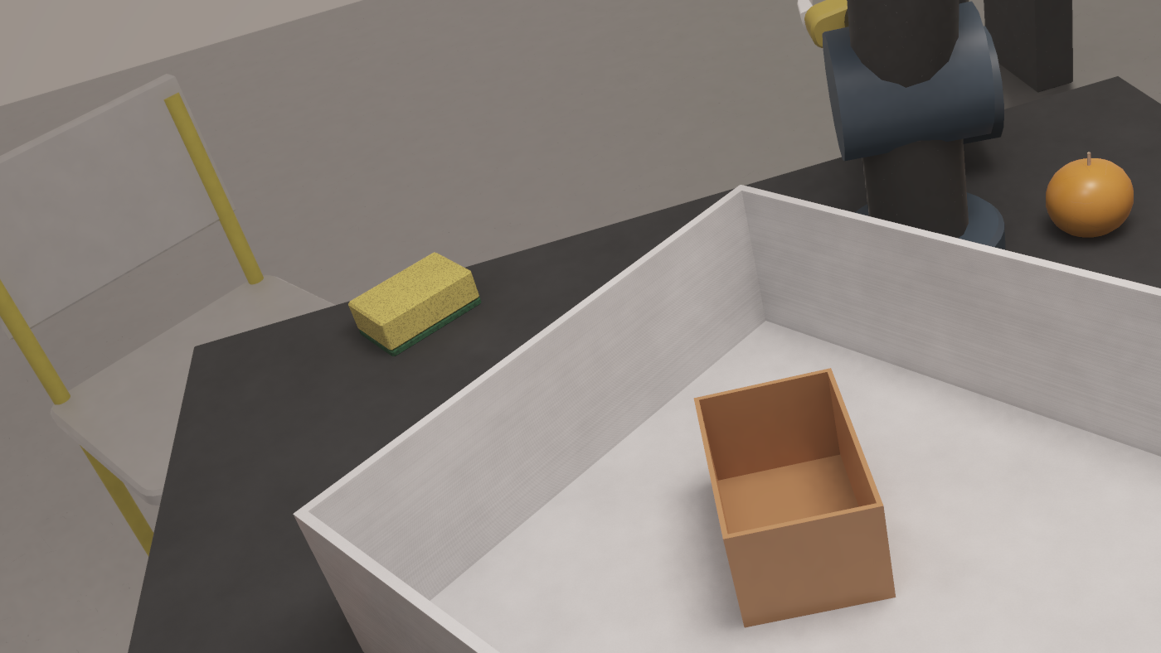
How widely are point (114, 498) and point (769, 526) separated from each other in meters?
1.670

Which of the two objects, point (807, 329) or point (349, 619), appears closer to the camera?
point (349, 619)

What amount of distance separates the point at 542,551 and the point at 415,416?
8.20 inches

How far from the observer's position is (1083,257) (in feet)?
2.964

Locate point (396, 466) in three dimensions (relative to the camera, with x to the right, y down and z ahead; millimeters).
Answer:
(-110, 84, 716)

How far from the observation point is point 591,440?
0.829 metres

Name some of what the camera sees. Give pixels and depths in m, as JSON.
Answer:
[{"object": "bin", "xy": [789, 477], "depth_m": 0.775}]

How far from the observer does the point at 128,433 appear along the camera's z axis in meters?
1.807

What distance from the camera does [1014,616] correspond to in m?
0.650

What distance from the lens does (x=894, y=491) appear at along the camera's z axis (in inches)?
29.41

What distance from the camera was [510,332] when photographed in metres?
1.008

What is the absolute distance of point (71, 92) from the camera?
16.182 feet

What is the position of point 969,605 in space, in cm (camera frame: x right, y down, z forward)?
(21.6, 15.5, 66.3)

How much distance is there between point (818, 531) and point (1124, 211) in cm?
41.8

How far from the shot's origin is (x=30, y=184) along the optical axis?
1814 mm

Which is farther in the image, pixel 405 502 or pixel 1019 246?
pixel 1019 246

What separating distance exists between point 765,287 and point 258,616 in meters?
0.434

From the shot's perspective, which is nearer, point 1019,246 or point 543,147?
point 1019,246
